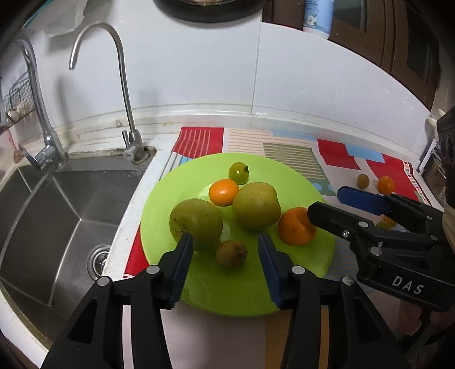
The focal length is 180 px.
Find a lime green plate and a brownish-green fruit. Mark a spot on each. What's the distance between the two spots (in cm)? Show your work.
Lime green plate: pixel (213, 288), depth ~ 13.4 cm
Brownish-green fruit: pixel (196, 217), depth ~ 14.6 cm
Offset across the image ~ 6.3 cm
Depth offset = 14.6 - 13.4 = 1.2 cm
Straight-line distance = sqrt(offset across the image**2 + depth offset**2) = sqrt(6.3**2 + 1.2**2) = 6.4 cm
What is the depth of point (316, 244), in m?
0.165
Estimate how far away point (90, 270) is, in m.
0.321
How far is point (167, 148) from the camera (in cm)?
30.8
